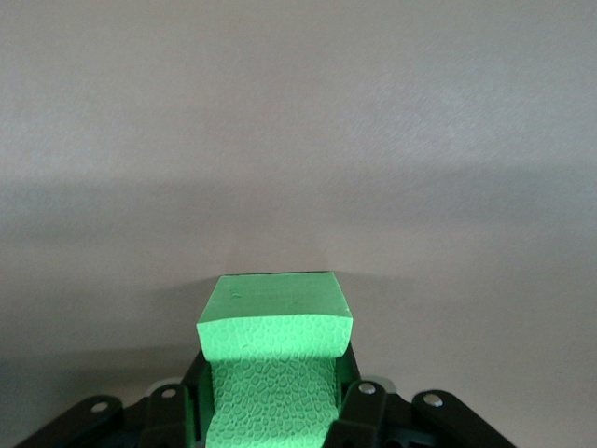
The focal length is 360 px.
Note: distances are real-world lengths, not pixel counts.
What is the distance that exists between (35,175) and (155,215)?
6.1cm

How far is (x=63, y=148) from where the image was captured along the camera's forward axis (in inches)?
6.99

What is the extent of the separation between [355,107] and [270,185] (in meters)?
0.059

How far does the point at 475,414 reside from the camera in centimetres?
10.0

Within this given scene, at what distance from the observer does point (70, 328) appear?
19.2 centimetres

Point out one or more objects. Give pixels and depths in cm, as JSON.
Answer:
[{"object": "green block", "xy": [276, 322], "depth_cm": 13.2}]

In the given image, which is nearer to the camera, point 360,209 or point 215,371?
point 215,371

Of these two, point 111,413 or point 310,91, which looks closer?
point 111,413

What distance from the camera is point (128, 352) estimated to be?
0.197 meters

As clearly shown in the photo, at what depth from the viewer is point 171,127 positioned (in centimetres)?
18.0

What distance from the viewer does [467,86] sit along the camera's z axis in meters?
0.188

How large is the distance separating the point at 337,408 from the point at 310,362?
21mm

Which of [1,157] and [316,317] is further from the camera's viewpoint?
[1,157]

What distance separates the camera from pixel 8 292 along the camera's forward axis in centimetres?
18.7

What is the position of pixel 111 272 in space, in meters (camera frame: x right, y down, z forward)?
(-0.100, 0.025, 0.189)

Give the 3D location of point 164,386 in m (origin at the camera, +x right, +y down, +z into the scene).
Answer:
(-0.044, 0.052, 0.117)

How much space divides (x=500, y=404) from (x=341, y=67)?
0.220m

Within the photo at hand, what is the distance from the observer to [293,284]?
6.78 inches
